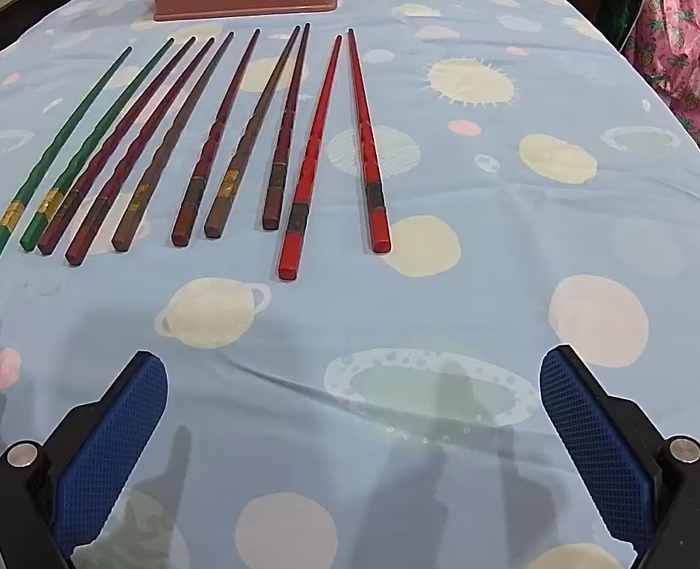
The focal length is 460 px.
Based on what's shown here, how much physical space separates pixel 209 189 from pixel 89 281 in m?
0.074

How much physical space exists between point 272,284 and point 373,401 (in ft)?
0.204

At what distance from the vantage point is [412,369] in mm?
158

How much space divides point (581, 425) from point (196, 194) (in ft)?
0.603

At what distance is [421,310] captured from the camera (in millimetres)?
174

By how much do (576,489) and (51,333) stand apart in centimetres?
20.3

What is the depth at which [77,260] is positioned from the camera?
0.597ft

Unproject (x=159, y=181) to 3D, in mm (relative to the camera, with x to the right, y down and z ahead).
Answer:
(-98, -51, 219)

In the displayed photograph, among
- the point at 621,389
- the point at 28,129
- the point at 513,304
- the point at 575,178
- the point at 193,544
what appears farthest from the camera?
the point at 28,129

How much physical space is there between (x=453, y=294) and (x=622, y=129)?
195mm

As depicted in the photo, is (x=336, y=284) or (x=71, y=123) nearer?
(x=336, y=284)

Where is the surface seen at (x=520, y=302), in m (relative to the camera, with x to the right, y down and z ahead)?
(0.067, 0.008, 0.175)

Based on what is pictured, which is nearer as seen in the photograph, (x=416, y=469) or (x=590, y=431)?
(x=590, y=431)

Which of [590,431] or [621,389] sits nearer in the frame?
[590,431]

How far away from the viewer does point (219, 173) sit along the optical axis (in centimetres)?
22.3

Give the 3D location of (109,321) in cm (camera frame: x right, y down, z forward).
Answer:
(-9.6, 1.7, 16.7)

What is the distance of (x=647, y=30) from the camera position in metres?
0.749

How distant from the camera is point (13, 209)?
0.201 m

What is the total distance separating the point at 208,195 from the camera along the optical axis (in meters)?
0.212

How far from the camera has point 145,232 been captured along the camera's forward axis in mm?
197

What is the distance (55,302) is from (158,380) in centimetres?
10.0

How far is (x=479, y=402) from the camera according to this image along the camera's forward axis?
0.490 ft

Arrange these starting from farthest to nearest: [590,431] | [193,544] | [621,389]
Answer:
[621,389], [193,544], [590,431]
